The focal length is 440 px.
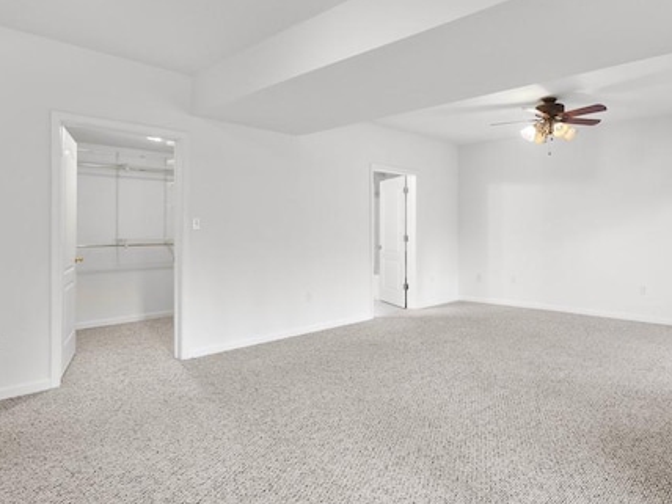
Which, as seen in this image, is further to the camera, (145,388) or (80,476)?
(145,388)

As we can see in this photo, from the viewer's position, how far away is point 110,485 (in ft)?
7.42

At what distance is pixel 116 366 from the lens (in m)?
4.17

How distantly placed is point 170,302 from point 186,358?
2449 mm

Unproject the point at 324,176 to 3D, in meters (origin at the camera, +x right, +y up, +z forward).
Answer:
(-0.11, 0.91, 5.25)

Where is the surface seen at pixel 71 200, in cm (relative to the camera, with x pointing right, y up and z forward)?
(-232, 48, 427)

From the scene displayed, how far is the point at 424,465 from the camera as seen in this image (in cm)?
221

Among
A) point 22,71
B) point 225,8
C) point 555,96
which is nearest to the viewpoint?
point 225,8

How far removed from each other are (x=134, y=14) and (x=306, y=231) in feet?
8.83

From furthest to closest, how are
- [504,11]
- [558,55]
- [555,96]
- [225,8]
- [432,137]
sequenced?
[432,137] > [555,96] > [225,8] > [558,55] > [504,11]

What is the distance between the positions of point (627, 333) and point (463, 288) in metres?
2.88

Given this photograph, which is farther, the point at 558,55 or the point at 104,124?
the point at 104,124

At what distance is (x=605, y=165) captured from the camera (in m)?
5.37

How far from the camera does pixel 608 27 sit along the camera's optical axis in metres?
1.94

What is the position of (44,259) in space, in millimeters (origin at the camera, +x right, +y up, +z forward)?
(-2120, -42, 3603)

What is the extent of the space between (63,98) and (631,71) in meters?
4.68

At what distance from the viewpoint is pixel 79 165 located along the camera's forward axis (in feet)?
19.1

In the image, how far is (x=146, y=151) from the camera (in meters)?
6.24

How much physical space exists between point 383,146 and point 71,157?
3484 millimetres

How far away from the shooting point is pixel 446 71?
107 inches

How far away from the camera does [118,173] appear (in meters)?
6.13

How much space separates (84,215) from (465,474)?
5.56 metres

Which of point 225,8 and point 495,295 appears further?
point 495,295
